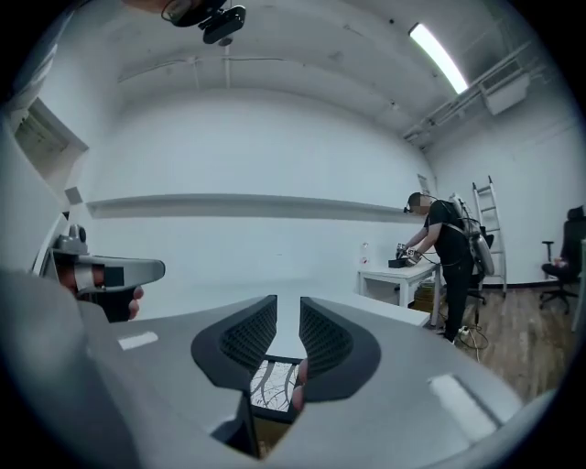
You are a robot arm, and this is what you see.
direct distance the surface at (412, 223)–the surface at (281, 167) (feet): 6.7
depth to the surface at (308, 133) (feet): 4.4
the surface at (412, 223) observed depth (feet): 5.7
